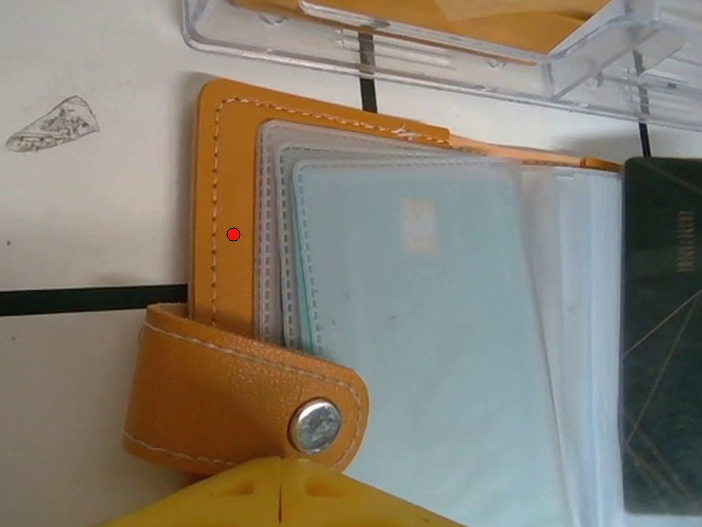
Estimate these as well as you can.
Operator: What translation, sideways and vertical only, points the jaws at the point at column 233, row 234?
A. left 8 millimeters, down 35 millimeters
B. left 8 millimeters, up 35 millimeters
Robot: B.
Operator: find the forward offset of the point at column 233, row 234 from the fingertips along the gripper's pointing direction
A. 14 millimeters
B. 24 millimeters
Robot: B.
